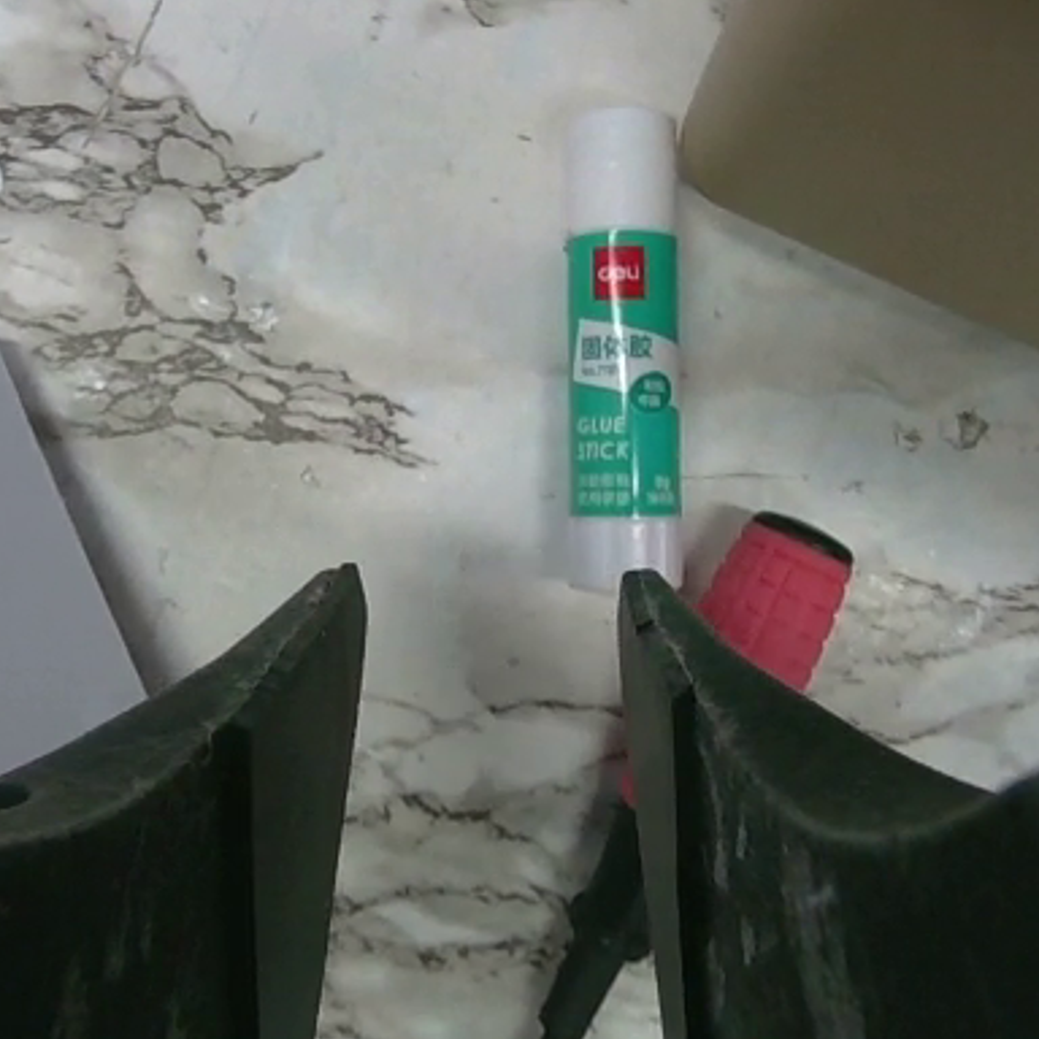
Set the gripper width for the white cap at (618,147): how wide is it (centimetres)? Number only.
1.9

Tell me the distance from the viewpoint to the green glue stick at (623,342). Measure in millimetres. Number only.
178

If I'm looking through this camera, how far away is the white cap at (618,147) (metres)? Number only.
0.180

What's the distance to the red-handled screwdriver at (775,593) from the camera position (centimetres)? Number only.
17.4

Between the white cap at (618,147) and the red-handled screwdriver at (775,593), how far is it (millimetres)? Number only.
79

